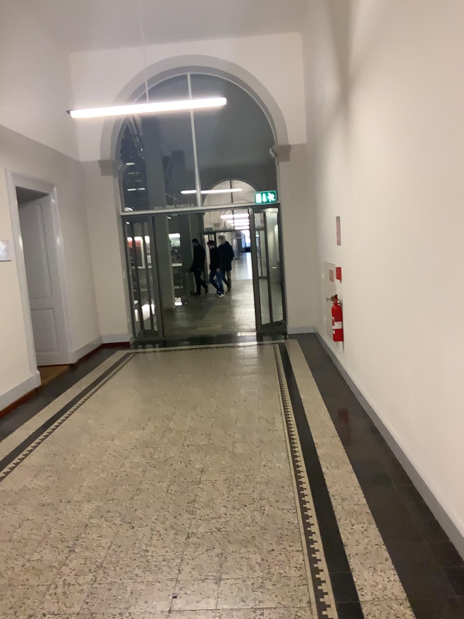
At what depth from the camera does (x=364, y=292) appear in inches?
168

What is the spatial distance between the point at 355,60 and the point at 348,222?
1.42 m

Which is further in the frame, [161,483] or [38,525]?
[161,483]

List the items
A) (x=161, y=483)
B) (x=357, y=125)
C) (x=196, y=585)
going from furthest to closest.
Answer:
(x=357, y=125) > (x=161, y=483) > (x=196, y=585)

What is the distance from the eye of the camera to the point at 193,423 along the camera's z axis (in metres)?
4.48

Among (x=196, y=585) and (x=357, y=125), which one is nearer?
(x=196, y=585)

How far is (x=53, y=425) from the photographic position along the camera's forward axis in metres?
4.60

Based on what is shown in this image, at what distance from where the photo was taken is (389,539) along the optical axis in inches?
101

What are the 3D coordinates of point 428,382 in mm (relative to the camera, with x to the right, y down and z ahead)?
(1055, 425, 2748)

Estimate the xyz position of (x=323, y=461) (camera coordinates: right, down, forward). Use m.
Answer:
(0.63, 1.08, 3.49)

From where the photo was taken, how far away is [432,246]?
254cm

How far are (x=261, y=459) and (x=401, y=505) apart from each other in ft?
3.49

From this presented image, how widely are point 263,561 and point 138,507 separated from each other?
0.93 meters

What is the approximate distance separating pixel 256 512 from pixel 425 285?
5.14 ft

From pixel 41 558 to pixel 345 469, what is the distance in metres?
1.88

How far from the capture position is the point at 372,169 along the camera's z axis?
3.72m

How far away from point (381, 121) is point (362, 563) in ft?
8.55

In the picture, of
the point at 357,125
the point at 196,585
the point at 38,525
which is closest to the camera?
the point at 196,585

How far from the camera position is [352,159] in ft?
14.5

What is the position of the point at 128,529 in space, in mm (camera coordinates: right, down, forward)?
(-569, 1255, 2838)

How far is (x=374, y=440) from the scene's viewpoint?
148 inches

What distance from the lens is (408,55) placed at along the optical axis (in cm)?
271
